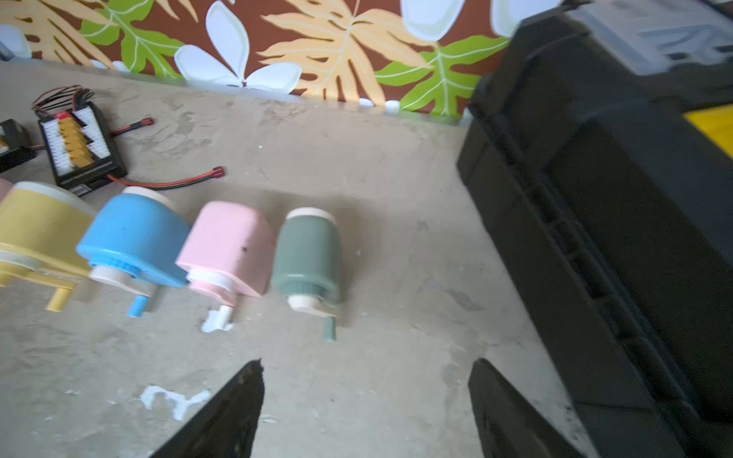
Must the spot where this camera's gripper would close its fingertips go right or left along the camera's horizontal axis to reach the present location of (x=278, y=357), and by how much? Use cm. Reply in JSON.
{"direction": "left", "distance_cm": 8.4}

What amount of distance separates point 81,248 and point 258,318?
15.2cm

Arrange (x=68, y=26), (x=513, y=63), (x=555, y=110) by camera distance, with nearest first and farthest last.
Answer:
(x=555, y=110) < (x=513, y=63) < (x=68, y=26)

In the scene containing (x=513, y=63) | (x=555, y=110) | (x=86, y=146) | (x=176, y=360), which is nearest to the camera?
(x=555, y=110)

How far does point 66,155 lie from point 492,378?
516 mm

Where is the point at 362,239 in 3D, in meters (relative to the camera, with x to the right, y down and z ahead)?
(-0.002, 0.012, 0.311)

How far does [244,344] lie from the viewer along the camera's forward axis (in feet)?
0.836

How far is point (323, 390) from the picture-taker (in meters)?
0.239

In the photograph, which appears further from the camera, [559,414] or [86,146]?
[86,146]

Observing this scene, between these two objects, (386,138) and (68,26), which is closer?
(386,138)

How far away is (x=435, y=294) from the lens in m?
0.283

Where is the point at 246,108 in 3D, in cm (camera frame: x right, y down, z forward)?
(-18.9, -18.0, 41.3)

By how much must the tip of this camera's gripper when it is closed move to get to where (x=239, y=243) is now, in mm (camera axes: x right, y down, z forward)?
(-107, -39, 125)

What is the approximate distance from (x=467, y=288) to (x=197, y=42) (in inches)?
20.86

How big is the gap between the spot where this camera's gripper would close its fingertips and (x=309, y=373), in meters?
0.177

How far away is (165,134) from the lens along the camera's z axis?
0.381 m

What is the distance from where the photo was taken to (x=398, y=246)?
30.8 cm

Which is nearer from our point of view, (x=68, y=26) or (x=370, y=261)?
(x=370, y=261)

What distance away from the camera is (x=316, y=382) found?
0.793ft

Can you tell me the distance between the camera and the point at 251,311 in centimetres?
26.9

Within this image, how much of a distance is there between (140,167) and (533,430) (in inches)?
18.40

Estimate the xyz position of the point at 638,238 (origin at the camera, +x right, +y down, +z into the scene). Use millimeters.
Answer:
(168, 6, 157)

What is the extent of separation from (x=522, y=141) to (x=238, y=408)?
265mm

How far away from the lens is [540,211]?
0.214m

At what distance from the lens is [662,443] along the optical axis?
160 millimetres

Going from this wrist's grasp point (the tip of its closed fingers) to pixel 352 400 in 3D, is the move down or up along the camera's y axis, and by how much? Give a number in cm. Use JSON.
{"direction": "down", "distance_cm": 9.6}

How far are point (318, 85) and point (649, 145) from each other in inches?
16.56
